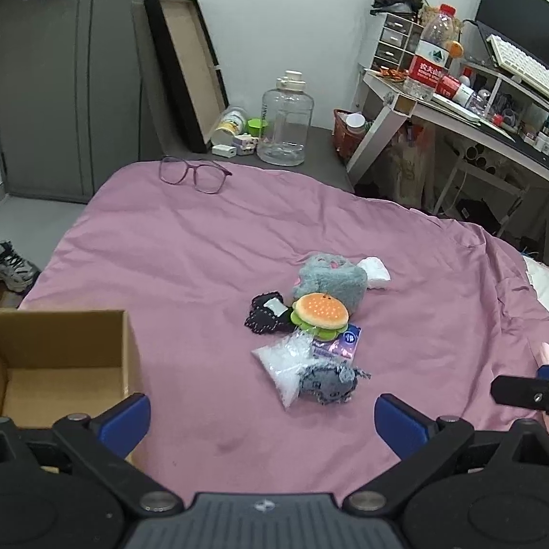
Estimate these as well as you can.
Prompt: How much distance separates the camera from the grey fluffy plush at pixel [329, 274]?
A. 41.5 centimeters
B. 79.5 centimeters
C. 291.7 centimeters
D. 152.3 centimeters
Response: A

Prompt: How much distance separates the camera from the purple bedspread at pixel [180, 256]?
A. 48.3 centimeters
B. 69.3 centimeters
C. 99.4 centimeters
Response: A

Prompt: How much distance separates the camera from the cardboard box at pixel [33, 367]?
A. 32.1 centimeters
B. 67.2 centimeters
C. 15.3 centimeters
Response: A

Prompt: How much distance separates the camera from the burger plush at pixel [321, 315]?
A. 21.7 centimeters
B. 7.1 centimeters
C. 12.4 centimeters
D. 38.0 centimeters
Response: D

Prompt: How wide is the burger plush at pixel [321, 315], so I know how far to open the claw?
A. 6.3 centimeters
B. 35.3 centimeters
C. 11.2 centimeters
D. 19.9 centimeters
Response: A

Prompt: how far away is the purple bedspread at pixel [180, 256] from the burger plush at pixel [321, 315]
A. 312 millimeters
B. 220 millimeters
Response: B

